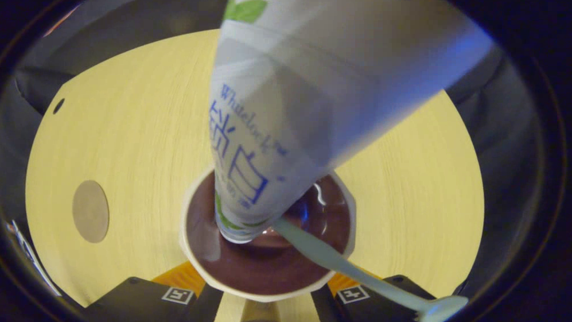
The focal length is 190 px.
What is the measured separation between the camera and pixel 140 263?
12.3cm

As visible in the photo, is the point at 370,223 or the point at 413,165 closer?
the point at 370,223

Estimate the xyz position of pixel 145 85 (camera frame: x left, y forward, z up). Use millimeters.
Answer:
(202, 191, 131)

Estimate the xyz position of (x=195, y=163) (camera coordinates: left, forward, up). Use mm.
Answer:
(90, 170, -2)

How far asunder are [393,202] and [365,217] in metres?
0.045

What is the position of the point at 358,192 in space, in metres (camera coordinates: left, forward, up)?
(-0.078, 0.184, -0.037)

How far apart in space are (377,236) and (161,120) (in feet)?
0.962

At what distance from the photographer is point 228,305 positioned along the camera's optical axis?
127 mm

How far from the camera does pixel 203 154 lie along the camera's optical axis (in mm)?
175

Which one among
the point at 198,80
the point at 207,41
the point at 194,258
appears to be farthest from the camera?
the point at 207,41

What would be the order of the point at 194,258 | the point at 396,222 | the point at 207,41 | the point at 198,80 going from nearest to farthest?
the point at 194,258, the point at 396,222, the point at 198,80, the point at 207,41

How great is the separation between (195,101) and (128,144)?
0.105 m

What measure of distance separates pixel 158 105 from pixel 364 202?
10.94 inches

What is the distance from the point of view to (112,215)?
0.433ft

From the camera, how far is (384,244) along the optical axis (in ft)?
0.557

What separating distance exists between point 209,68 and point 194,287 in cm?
27.4

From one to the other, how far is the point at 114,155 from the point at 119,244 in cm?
12.5

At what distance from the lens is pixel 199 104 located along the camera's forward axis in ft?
0.630

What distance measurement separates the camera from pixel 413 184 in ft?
0.651

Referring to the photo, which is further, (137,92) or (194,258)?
(137,92)

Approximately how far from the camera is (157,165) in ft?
0.533

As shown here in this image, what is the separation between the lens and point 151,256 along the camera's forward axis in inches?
5.10

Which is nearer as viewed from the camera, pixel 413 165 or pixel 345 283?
pixel 345 283
